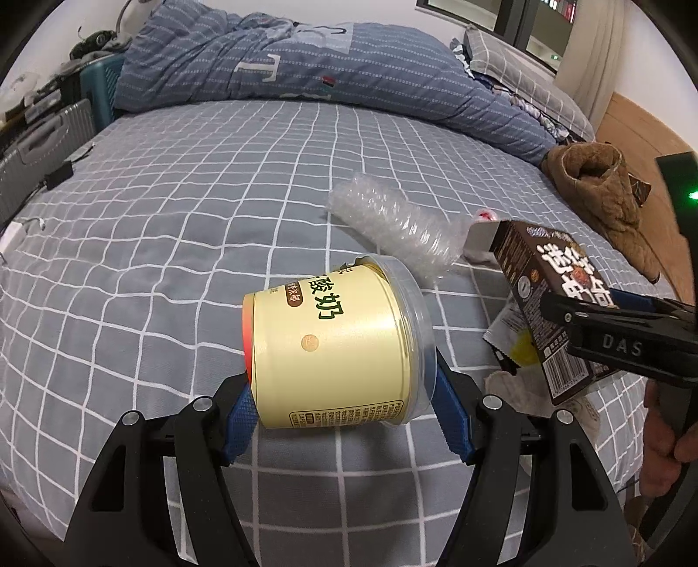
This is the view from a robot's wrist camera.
Distance of the spot at 179,328 from the lens?
(A) 0.11 m
(B) 0.16 m
Answer:
(B)
Which is closer: the spot at 481,440, the spot at 363,195?
(A) the spot at 363,195
(B) the spot at 481,440
Answer:
(B)
depth check: the spot at 268,445 vs the spot at 283,303, which is farther
(A) the spot at 283,303
(B) the spot at 268,445
Answer:
(B)
